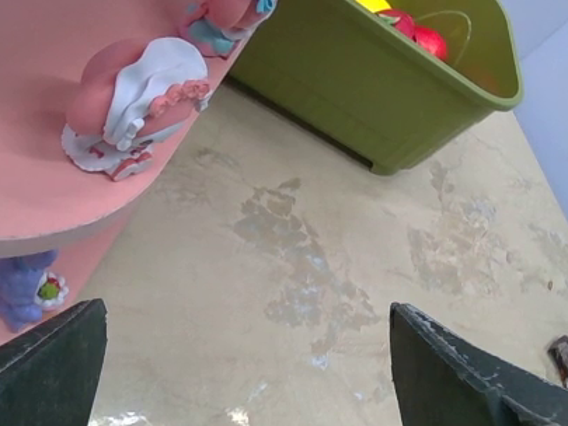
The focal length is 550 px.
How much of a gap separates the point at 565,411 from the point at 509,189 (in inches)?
31.84

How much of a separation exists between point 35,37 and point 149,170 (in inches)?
3.09

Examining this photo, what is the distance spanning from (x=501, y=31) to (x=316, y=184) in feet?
1.029

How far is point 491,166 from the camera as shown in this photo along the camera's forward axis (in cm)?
83.6

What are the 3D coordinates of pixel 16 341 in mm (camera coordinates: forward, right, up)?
(109, -55, -26)

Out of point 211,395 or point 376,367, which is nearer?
point 211,395

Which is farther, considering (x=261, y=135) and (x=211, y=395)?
(x=261, y=135)

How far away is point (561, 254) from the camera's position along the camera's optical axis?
81.1cm

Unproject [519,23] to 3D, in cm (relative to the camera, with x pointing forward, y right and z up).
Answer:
(97.8, 41.8, 33.7)

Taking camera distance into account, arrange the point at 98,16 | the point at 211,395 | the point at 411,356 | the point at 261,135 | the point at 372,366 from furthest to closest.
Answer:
the point at 261,135 → the point at 372,366 → the point at 211,395 → the point at 98,16 → the point at 411,356

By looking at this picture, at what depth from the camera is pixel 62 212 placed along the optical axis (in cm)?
20.3

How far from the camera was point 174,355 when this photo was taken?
407mm

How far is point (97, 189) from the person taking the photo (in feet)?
0.710

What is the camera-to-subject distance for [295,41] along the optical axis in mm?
531

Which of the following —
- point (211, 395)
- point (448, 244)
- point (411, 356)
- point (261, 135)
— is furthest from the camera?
point (448, 244)

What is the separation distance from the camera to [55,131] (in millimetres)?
220

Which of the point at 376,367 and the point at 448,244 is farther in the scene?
the point at 448,244

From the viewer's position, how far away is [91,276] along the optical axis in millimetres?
403

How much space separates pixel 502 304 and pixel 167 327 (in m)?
0.436

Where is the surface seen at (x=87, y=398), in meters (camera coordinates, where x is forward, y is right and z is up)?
(0.131, -0.048, -0.045)

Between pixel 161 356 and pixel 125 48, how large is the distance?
271 mm

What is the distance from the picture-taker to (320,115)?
0.601 m

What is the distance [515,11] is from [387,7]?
14.43 inches
